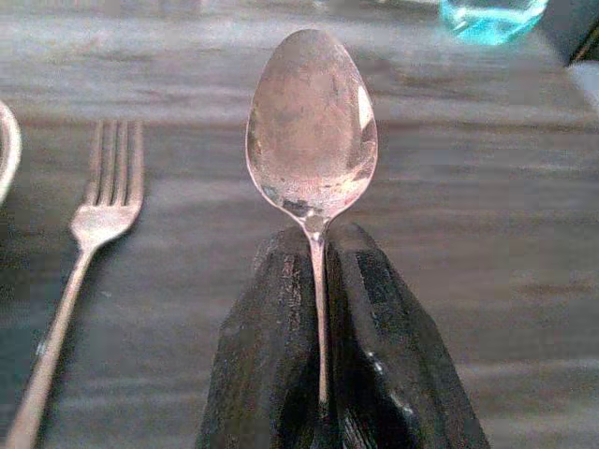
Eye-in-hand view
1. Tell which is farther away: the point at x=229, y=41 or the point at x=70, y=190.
the point at x=229, y=41
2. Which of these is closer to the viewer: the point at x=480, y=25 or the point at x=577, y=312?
the point at x=577, y=312
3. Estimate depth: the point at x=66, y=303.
5.0 inches
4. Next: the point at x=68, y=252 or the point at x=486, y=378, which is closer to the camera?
the point at x=486, y=378
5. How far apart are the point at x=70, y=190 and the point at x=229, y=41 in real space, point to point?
6.2 inches
